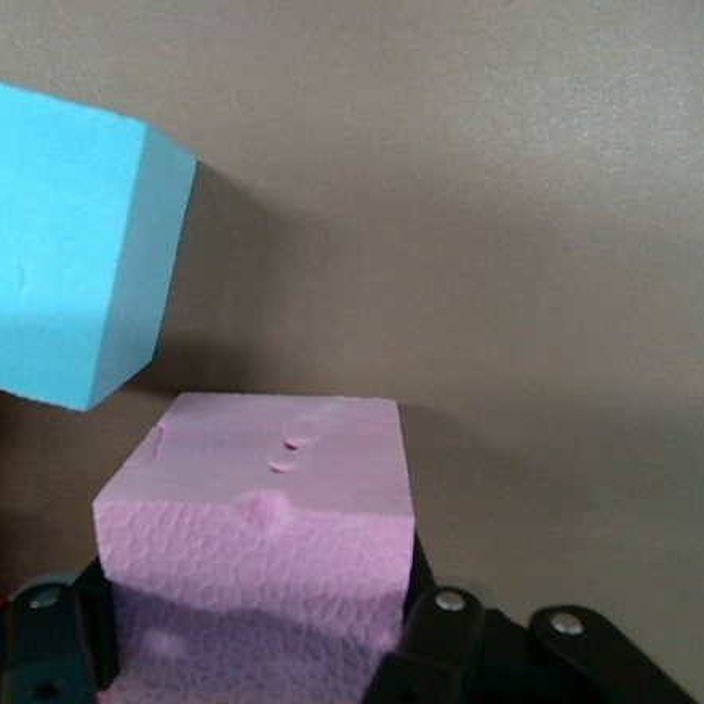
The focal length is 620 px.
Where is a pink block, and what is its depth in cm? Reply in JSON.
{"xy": [258, 524], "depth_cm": 11.5}
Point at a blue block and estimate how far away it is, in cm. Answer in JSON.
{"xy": [2, 224], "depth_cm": 12.0}
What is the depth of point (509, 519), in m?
0.193
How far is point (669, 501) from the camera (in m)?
0.194
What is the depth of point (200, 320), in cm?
18.3
